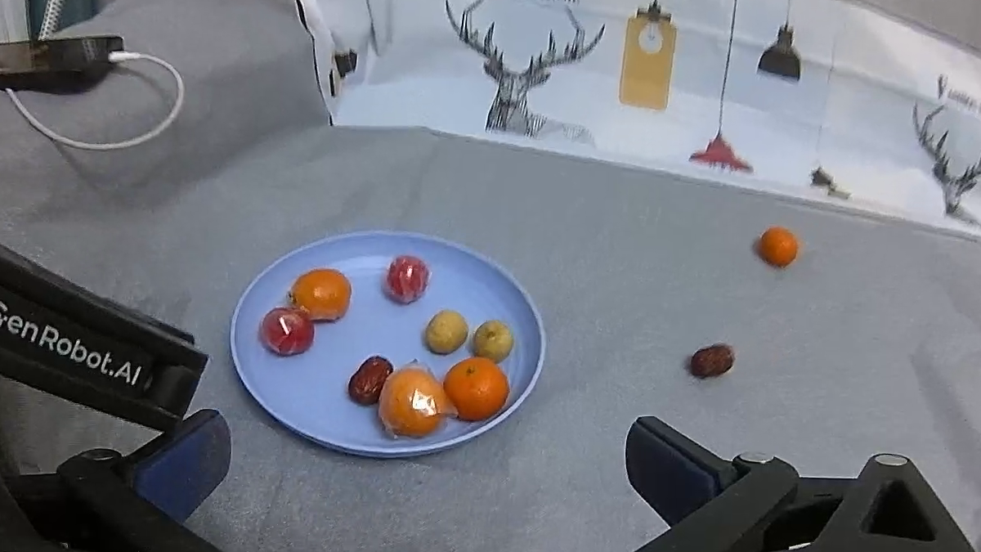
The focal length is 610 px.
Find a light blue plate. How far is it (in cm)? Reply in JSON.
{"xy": [304, 421], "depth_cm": 34.6}
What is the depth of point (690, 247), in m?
0.513
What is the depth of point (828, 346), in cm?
41.3
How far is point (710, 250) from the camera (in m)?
0.511
